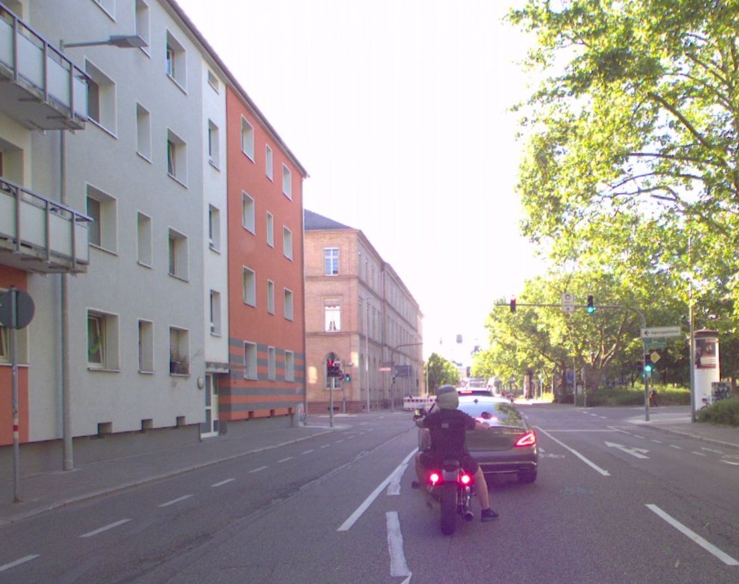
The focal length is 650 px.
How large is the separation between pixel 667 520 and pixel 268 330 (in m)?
21.9

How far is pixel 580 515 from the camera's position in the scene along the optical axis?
7.25m

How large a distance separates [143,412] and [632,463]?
12060 millimetres

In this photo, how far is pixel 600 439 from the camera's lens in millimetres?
18806

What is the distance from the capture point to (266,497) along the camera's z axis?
33.0ft

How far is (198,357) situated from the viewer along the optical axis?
68.0ft

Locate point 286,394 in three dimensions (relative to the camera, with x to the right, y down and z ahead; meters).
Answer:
(-3.45, 4.54, 29.24)

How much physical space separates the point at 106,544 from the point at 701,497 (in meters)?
7.49

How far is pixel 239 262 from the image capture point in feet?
81.0

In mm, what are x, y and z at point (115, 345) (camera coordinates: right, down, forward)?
(-5862, 1364, 16505)

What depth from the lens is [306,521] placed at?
25.7ft

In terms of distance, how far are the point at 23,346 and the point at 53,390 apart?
1121mm

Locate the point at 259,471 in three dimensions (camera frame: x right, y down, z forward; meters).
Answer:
(-2.20, 3.69, 13.56)

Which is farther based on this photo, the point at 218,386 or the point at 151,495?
the point at 218,386

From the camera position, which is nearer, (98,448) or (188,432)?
(98,448)

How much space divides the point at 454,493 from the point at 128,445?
486 inches

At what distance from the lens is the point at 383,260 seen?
60891 mm

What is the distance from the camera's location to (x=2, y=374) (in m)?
12.7

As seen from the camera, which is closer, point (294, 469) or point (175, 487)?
point (175, 487)

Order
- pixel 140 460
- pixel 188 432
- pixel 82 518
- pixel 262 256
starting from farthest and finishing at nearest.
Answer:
pixel 262 256
pixel 188 432
pixel 140 460
pixel 82 518

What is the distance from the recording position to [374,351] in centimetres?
5634

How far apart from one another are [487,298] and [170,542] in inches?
2742

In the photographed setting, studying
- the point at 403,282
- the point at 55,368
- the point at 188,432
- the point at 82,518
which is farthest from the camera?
the point at 403,282
